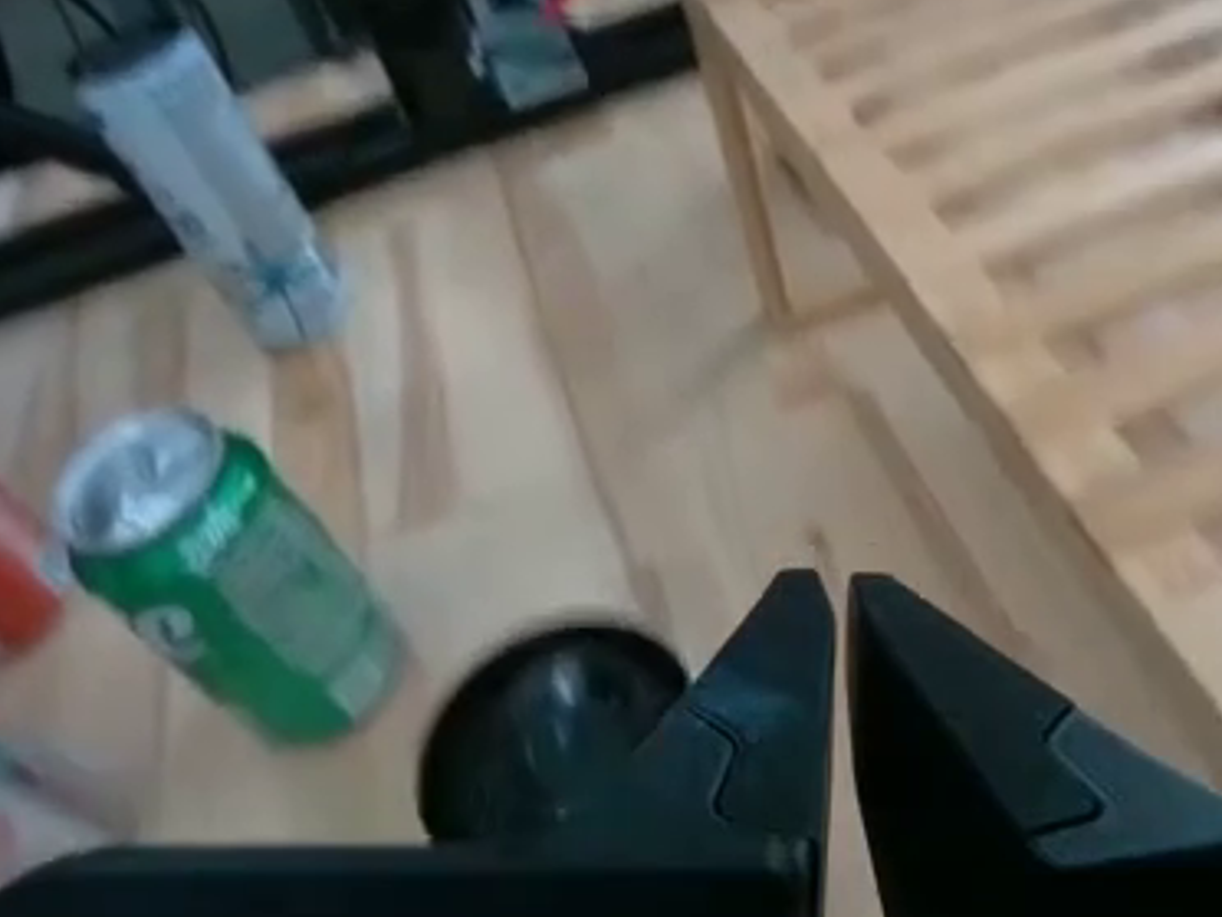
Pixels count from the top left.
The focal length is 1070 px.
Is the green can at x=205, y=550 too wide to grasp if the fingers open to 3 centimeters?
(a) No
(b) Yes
(b)
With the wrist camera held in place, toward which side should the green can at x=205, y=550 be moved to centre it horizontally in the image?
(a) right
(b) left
(a)
